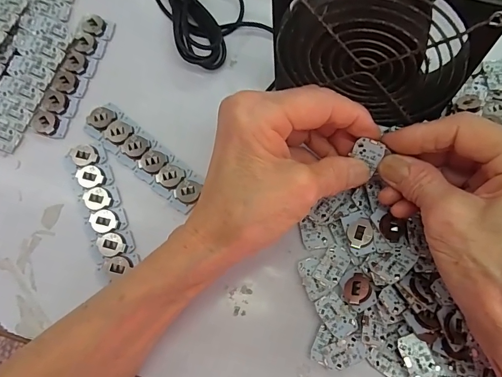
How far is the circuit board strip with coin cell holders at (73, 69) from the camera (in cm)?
28.4
